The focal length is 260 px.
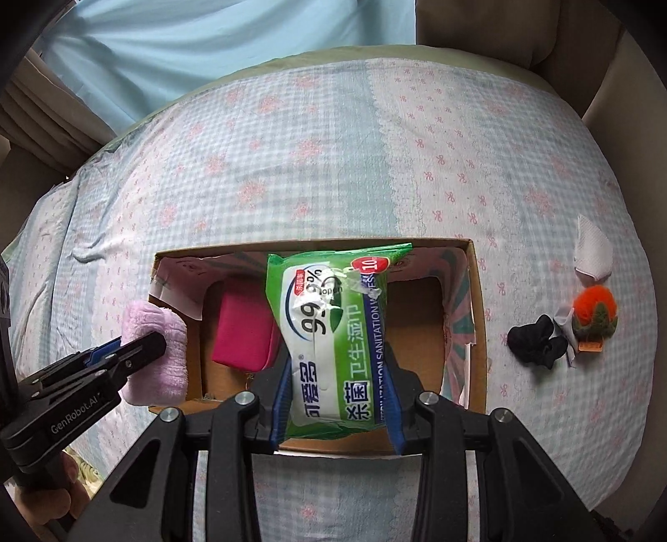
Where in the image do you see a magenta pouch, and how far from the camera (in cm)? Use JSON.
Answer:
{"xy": [242, 329], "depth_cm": 24.8}

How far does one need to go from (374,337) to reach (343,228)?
22.0cm

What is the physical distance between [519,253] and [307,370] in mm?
301

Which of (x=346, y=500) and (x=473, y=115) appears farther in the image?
(x=473, y=115)

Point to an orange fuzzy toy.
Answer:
[594,312]

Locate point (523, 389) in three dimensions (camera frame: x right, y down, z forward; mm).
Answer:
(225, 124, 223)

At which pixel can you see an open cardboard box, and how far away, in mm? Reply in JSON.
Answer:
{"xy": [477, 316], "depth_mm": 173}

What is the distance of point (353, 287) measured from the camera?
0.349 ft

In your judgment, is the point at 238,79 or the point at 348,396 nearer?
the point at 348,396

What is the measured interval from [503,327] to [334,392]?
245 mm

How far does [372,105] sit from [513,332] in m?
0.387

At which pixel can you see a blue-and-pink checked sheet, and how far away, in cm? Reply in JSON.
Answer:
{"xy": [334, 166], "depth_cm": 32.4}

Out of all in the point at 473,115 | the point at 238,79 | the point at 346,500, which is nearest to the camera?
the point at 346,500

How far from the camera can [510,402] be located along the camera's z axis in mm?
223

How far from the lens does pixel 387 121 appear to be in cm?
33.0

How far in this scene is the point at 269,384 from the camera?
3.47 inches

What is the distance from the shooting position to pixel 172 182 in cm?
37.8

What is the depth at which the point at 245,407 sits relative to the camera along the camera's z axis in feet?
0.239

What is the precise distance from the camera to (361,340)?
101 mm

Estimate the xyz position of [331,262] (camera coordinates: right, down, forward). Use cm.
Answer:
(-0.1, -1.0, 11.5)

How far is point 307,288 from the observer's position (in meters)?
0.109
